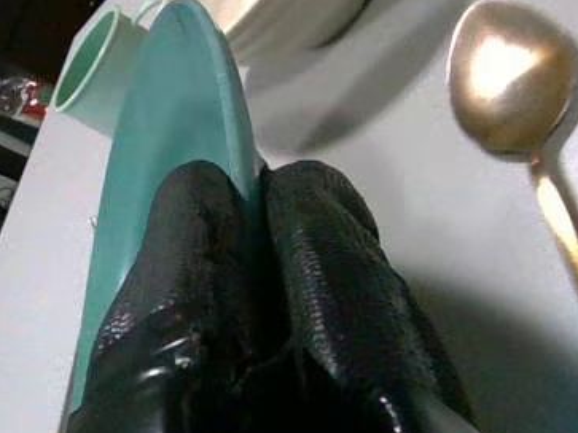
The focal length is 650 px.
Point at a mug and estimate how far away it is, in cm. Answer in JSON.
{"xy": [93, 85], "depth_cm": 37.8}
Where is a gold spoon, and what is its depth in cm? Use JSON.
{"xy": [513, 66], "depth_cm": 19.8}
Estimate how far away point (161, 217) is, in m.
0.08
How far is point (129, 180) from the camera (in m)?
0.25
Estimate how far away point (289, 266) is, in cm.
7.0
